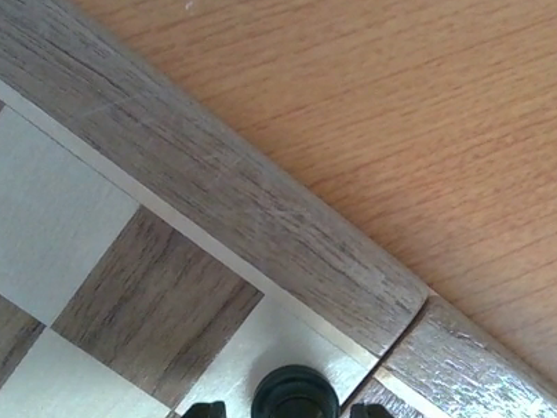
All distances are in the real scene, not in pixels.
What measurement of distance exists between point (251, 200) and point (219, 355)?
3.2 cm

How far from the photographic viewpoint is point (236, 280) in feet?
0.346

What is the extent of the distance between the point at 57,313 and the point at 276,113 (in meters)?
0.065

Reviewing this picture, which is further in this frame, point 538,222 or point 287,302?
point 538,222

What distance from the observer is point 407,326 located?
0.363ft

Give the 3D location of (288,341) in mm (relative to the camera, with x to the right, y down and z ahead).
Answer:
(2, 27, 108)

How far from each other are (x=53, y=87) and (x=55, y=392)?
0.059 meters

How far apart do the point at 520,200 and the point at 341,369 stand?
64 millimetres

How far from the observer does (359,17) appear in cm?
12.6

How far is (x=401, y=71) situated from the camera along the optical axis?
5.06 inches

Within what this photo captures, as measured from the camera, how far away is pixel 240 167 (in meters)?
0.103

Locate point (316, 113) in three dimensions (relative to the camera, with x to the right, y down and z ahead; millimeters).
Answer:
(9, -22, 128)

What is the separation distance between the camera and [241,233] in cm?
10.5

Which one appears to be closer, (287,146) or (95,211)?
(95,211)

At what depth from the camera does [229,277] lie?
10.5 centimetres

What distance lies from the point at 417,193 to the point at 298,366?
0.173 feet

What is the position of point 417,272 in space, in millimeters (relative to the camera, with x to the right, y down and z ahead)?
(35, 16, 135)

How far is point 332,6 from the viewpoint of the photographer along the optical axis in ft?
0.412

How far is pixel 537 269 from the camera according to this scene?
5.40 inches

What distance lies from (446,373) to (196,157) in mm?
68

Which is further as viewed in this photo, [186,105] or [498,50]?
[498,50]
